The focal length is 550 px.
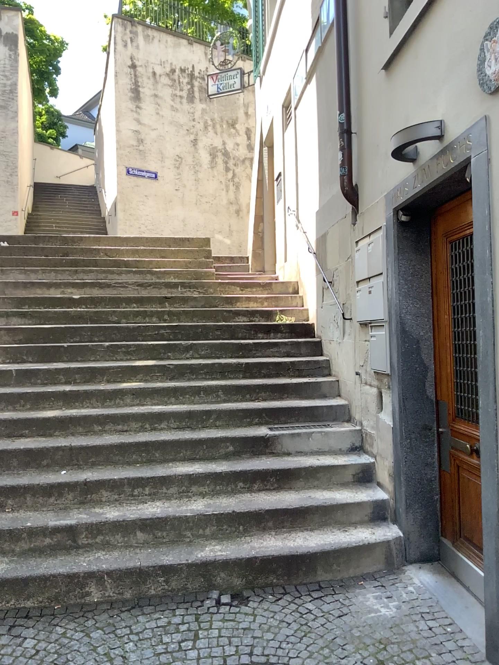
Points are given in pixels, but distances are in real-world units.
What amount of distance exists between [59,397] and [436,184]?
10.4 ft

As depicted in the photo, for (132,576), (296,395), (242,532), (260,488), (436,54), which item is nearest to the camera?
(436,54)

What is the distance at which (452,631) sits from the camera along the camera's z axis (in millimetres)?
2613

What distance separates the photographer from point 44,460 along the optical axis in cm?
376

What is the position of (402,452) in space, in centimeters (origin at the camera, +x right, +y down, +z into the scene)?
(94, 75, 343)

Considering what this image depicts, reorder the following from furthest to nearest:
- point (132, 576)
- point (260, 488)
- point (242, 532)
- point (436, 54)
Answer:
1. point (260, 488)
2. point (242, 532)
3. point (132, 576)
4. point (436, 54)

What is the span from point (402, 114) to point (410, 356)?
55.6 inches

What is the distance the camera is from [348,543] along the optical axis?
3262 millimetres

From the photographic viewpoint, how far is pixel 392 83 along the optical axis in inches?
131

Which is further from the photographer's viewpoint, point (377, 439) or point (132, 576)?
point (377, 439)

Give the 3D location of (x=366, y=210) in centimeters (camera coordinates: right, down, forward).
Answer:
(81, -84, 389)

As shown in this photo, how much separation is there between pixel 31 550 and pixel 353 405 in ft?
8.09

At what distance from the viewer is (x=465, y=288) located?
2.93 meters

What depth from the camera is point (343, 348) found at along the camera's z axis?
184 inches

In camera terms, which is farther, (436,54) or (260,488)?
(260,488)

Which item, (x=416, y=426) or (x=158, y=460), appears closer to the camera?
(x=416, y=426)

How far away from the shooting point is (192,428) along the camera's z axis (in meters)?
4.19

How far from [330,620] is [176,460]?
1545mm

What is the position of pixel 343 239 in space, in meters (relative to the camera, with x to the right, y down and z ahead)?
(0.76, -0.75, 4.53)

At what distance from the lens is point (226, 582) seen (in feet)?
10.1

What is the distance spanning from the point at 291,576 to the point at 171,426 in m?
1.51

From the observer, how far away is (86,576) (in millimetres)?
3006

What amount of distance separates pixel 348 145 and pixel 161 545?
3.09 meters
